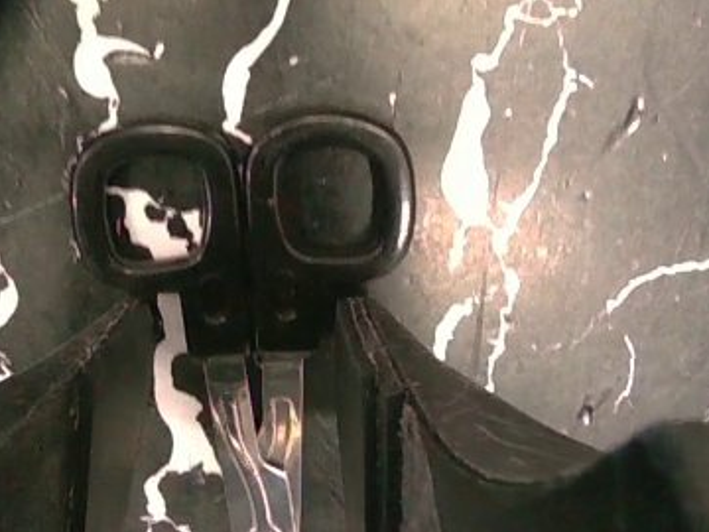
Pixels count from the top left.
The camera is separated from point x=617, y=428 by 16.8 centimeters.
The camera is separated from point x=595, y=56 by 13.8 centimeters.
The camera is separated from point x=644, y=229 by 15.1 centimeters.
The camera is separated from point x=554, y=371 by 16.1 centimeters.
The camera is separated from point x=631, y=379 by 16.4 centimeters.
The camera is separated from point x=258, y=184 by 13.9 centimeters.
